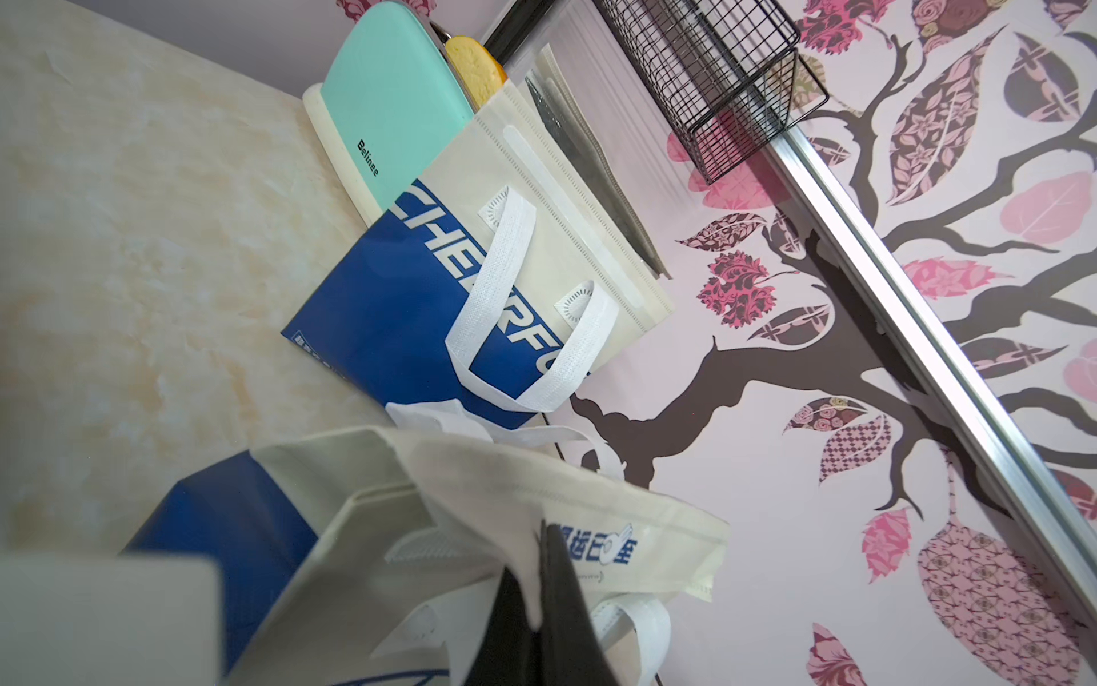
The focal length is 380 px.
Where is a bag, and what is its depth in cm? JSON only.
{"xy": [493, 284], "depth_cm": 25.2}
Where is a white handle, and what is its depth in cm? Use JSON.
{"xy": [546, 394], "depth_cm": 27.5}
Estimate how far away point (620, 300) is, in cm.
28.6
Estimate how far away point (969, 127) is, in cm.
35.1
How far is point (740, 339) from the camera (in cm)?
46.7
